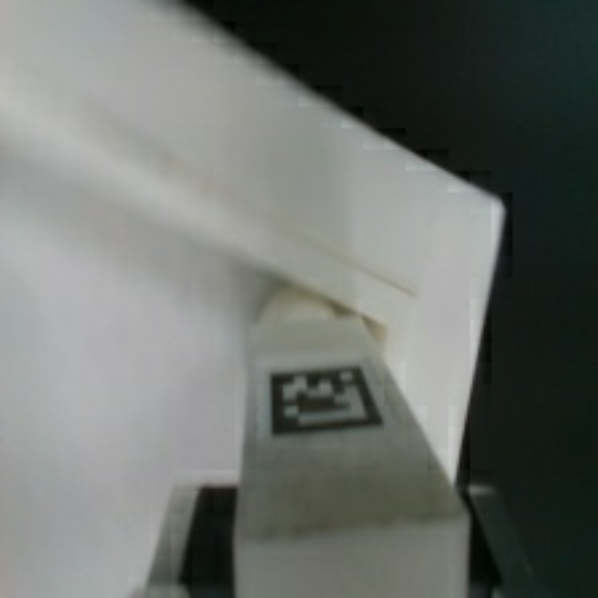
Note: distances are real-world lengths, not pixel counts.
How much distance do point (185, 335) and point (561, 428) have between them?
0.456 feet

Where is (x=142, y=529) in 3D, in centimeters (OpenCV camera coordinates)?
(-5.5, 4.5, 14.4)

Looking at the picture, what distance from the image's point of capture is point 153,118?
0.108 metres

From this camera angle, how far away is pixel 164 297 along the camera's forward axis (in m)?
0.137

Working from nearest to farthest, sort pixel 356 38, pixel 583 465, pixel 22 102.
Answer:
1. pixel 22 102
2. pixel 356 38
3. pixel 583 465

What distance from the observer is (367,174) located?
0.377ft

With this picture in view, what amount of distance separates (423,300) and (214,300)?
66 millimetres

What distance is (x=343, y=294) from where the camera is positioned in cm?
11.8

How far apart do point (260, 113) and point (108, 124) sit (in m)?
0.038

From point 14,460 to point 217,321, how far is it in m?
0.071

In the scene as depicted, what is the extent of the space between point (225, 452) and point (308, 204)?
61mm

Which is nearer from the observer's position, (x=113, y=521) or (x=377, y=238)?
(x=377, y=238)

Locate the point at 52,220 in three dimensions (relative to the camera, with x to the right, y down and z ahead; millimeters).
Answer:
(-78, -13, 132)

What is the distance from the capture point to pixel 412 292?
4.70 inches

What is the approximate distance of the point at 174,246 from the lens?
5.36 inches

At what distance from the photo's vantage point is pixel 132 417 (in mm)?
140

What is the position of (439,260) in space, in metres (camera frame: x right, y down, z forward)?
(0.038, -0.005, 0.119)

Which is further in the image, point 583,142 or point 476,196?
point 583,142

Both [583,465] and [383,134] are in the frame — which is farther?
[583,465]

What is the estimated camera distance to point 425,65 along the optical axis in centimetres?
14.0

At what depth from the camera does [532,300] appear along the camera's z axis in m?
0.153

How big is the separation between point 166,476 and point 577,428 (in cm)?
15.1

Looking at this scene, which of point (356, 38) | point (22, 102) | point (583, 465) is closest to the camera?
point (22, 102)
